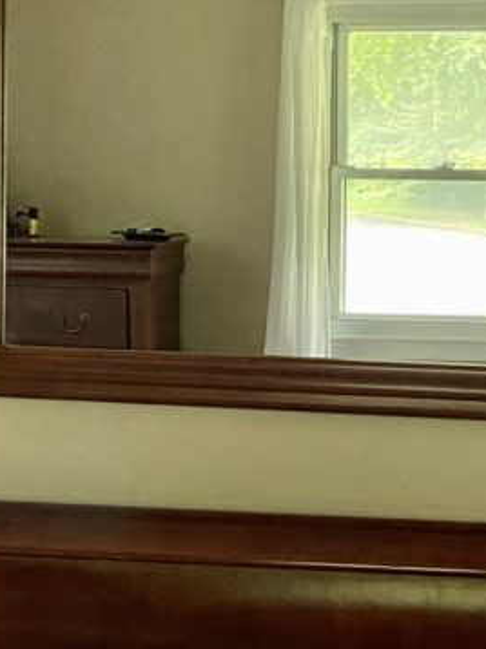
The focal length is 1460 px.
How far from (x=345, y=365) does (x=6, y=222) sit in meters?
0.51

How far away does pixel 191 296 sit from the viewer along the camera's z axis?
201 cm

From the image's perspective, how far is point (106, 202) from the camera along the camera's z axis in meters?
2.02

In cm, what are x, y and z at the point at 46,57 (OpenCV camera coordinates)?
(-27, -37, 202)

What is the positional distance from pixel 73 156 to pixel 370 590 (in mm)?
715

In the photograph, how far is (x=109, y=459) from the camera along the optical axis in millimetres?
2056

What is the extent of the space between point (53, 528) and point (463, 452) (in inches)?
22.3

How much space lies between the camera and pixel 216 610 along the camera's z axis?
1.93 m

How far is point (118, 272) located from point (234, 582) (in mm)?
455

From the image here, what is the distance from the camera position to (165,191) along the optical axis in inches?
79.2

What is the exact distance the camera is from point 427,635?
6.21 ft

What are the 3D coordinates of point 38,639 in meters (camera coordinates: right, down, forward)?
(-0.28, 0.43, 1.97)

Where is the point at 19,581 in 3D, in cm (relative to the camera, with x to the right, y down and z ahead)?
(-30, 35, 197)

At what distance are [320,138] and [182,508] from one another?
54cm

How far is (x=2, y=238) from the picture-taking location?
2037mm

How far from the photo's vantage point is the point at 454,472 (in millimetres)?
1980

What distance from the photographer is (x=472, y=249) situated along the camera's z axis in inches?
76.4

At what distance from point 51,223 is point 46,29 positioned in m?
0.27
